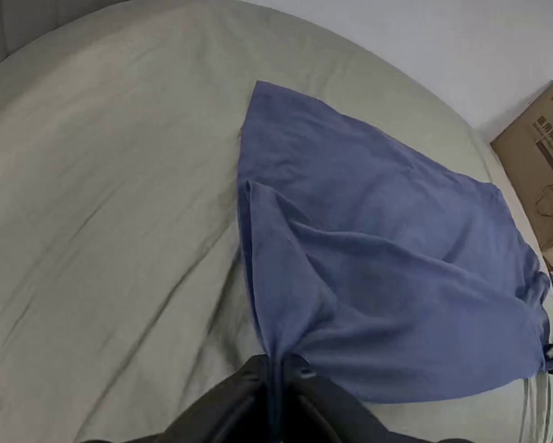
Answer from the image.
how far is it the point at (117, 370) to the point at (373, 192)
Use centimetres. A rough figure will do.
Just about 30cm.
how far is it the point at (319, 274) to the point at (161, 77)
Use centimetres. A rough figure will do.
Just about 31cm.
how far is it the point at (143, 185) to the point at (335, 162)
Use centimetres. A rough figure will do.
Just about 21cm.
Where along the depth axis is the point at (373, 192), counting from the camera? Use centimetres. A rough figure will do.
29cm or so.
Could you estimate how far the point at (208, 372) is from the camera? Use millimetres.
139mm or so.
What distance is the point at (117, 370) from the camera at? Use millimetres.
120mm or so.
